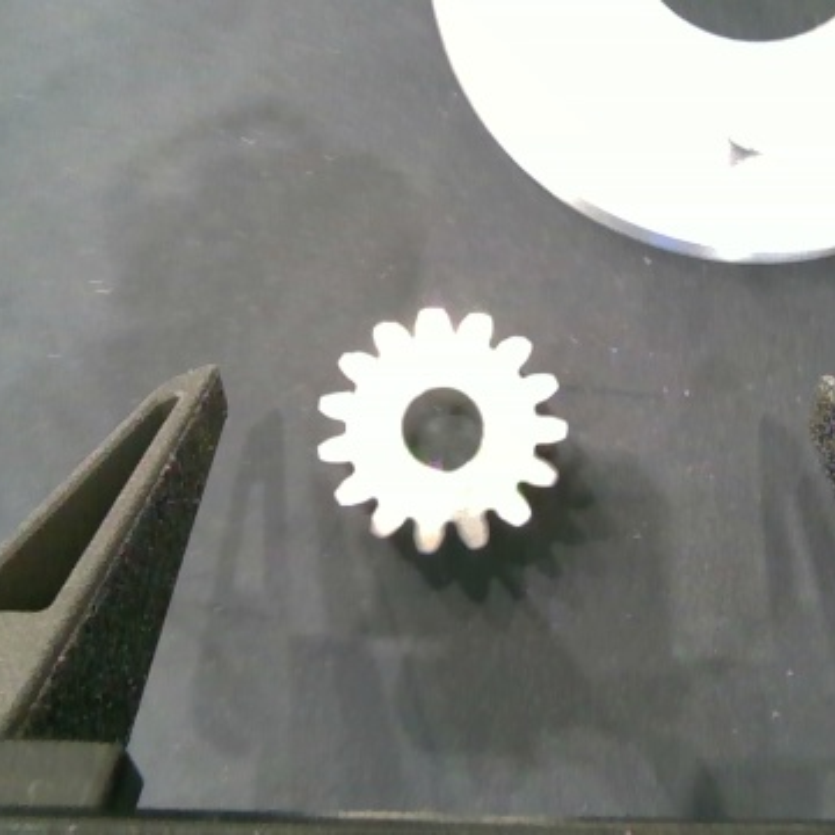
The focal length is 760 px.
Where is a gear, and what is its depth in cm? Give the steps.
Pixel: (437, 358)
Opposite edges: (377, 535), (491, 349)
Size in pixels = sqrt((491 - 377)**2 + (535 - 349)**2) = 218 px
Physical size ~ 3.8 cm
Depth = focal length * physical size / size in pixels = 760 * 3.8 / 218 = 13.2 cm
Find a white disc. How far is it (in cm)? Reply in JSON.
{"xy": [750, 151], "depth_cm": 14.4}
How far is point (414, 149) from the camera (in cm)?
16.4
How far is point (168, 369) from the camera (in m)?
0.159
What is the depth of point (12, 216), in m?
0.162
